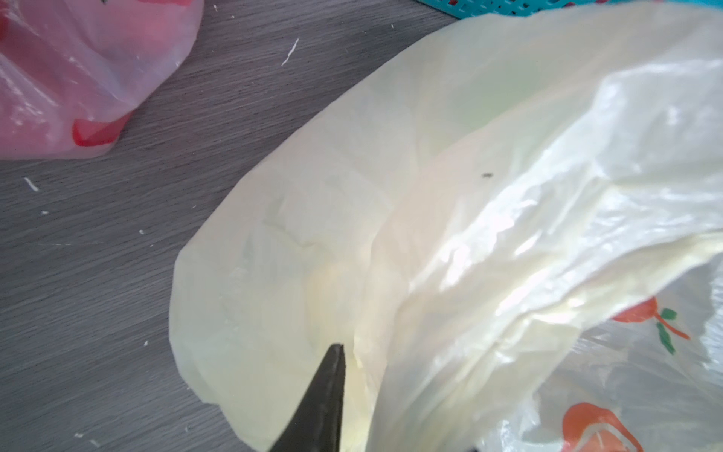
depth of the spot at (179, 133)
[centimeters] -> about 17.4 centimeters
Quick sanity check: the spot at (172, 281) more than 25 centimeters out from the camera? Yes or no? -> no
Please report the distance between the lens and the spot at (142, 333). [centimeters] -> about 17.4 centimeters
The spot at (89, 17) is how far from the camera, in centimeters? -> about 11.0 centimeters
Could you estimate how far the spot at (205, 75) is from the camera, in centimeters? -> about 17.5 centimeters
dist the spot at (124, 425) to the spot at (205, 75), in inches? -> about 9.2 inches
